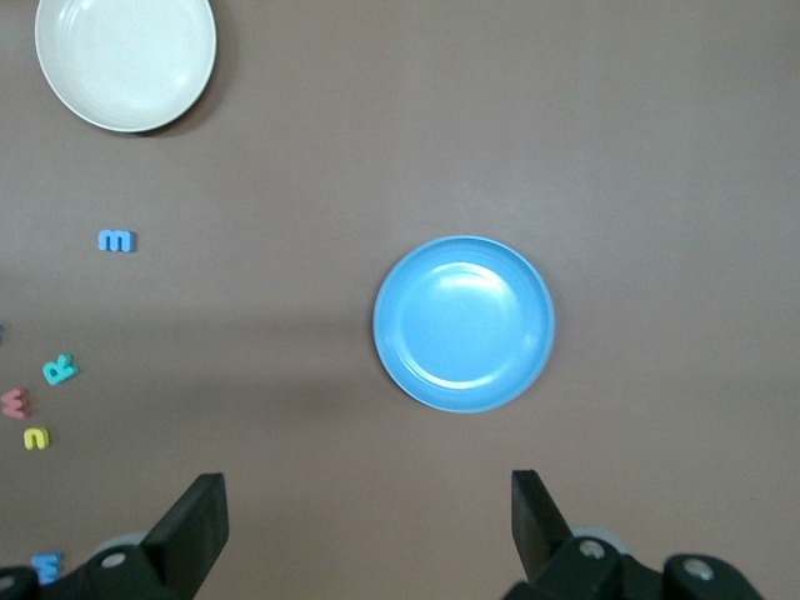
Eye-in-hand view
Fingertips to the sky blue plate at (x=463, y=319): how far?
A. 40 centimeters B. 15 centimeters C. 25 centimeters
A
